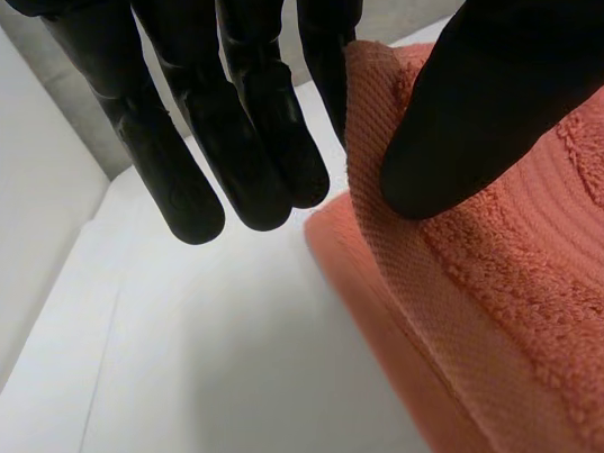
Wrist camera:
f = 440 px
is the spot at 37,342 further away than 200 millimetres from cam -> yes
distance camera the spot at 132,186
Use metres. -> Around 0.537 metres.
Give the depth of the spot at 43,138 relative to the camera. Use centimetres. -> Close to 49.0 centimetres.
